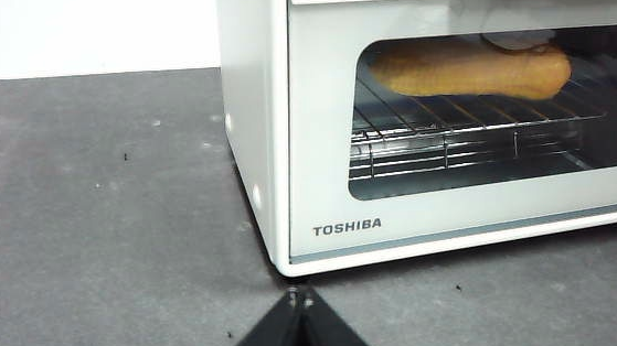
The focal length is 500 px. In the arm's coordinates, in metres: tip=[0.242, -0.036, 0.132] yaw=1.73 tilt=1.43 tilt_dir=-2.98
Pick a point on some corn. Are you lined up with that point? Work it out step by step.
Corn: pixel (469, 68)
Going straight down, the gripper lands: below the picture
Error right in the picture ≈ 0.110 m
Error up in the picture ≈ 0.239 m
Picture right, in the arm's axes = (cos(yaw), sin(yaw)) = (cos(1.73), sin(1.73)) = (-0.159, 0.987)
Picture up, in the arm's axes = (-sin(yaw), cos(yaw)) = (-0.987, -0.159)
Move = error right × picture right + error up × picture up = 0.110 × (-0.159, 0.987) + 0.239 × (-0.987, -0.159) = (-0.253, 0.071) m
New position = tip + move = (0.242, -0.036) + (-0.253, 0.071) = (-0.011, 0.035) m
Length of the move = √((-0.253)² + 0.071²) = 0.263 m
Lined up (within 0.02 m)? 0.263 ≥ 0.02, so no
